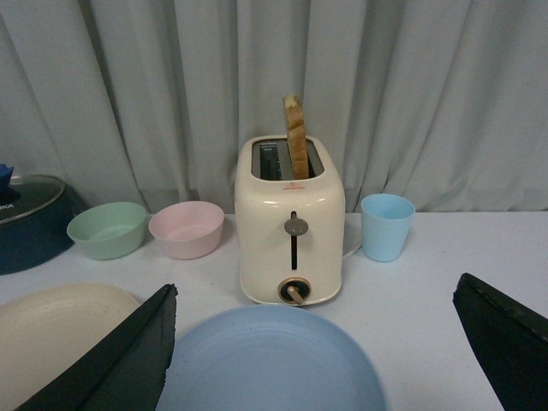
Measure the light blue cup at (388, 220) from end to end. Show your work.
Real size: about 10.1 cm
Edge pixels: (388, 193), (388, 261)
Apparent size = 261 - 193 = 68 px
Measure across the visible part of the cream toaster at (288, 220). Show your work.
Real size: about 12.0 cm
Edge pixels: (236, 220), (343, 220)
Apparent size = 343 - 236 = 107 px
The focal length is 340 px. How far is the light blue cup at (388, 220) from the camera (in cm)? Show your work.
Distance = focal length * real size / apparent size = 340 * 10.1 / 68 = 50.5 cm
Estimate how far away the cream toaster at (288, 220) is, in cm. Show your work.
Distance = focal length * real size / apparent size = 340 * 12.0 / 107 = 38.1 cm
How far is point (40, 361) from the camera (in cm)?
37.0
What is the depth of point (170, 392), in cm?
32.5
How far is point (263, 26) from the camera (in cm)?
44.5
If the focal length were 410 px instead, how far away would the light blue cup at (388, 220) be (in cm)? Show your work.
Distance = focal length * real size / apparent size = 410 * 10.1 / 68 = 60.9 cm
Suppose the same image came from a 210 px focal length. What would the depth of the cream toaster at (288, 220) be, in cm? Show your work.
Distance = focal length * real size / apparent size = 210 * 12.0 / 107 = 23.6 cm
